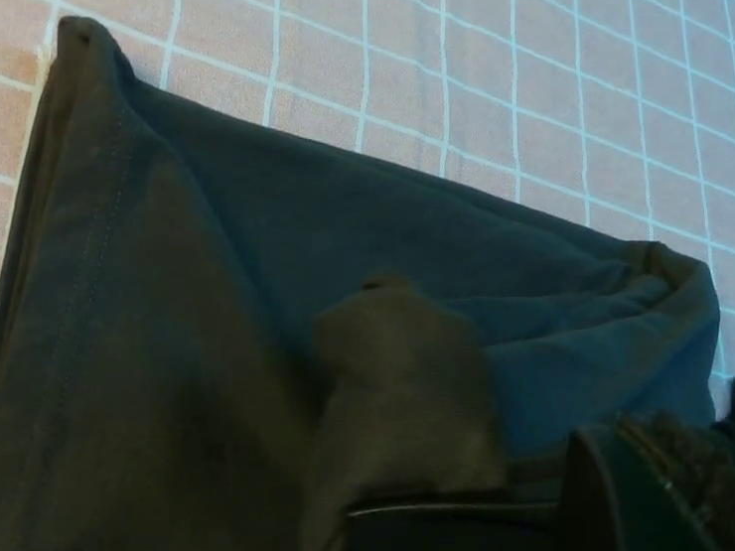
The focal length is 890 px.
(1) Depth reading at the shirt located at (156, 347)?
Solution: around 12.8 inches
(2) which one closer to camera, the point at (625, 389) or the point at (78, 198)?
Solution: the point at (78, 198)
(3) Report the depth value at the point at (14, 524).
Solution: around 11.0 inches
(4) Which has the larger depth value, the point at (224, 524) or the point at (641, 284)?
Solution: the point at (641, 284)
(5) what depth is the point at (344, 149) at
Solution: around 15.9 inches
